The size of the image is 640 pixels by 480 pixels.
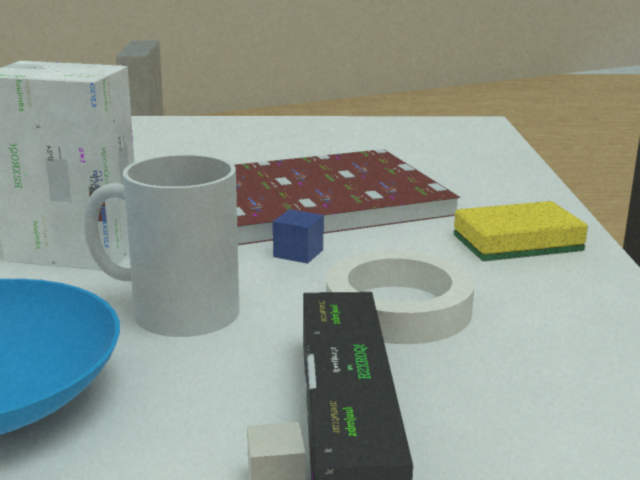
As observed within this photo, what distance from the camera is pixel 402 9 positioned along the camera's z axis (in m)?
4.530

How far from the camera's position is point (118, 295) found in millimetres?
665

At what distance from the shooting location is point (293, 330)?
616mm

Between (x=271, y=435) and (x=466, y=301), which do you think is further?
(x=466, y=301)

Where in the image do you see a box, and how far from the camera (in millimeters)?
(351,392), 468 millimeters

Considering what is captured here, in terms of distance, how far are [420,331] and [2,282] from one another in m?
0.286

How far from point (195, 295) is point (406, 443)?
0.723 feet

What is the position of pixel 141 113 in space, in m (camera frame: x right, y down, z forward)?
(-0.576, -0.408, 2.835)

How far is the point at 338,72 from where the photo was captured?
14.706ft

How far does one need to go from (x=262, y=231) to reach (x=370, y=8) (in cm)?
387.0

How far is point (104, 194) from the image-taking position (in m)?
0.613

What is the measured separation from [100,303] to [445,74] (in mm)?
4409

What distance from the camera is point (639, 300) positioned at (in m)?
0.665

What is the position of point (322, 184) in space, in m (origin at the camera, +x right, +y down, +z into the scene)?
(0.002, -0.054, 0.855)

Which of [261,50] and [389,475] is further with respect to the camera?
[261,50]

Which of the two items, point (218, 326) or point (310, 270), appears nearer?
point (218, 326)

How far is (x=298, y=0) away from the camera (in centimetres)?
424.5

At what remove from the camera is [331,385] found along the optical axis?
1.555 feet
